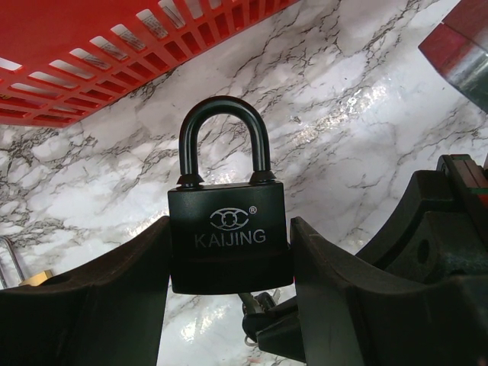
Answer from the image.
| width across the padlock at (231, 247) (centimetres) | 5.0 |
